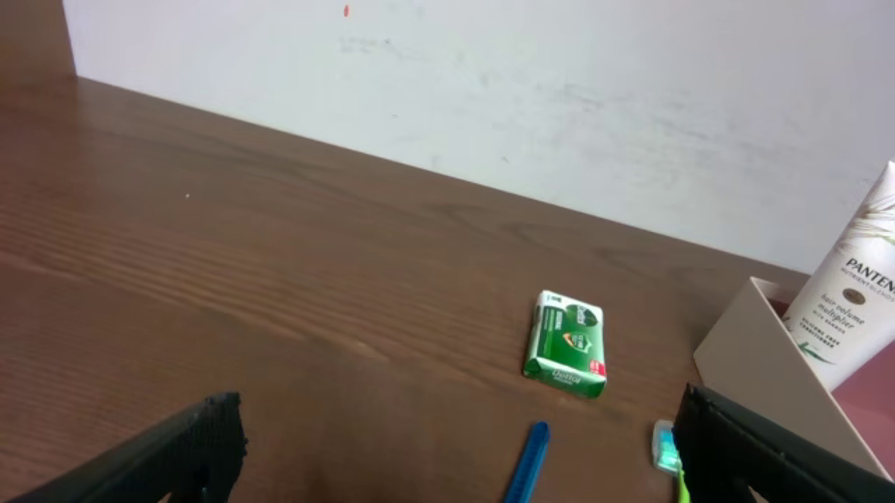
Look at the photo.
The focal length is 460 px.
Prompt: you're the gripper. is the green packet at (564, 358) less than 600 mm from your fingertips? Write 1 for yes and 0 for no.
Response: 1

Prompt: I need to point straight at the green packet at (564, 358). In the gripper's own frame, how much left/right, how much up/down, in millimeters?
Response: right: 83, down: 143

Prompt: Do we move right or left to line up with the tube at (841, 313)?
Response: right

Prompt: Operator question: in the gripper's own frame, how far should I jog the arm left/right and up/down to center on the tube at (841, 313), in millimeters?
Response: right: 256, down: 93

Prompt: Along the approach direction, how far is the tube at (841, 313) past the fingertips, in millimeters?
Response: 176

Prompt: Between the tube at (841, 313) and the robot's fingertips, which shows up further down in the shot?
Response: the robot's fingertips

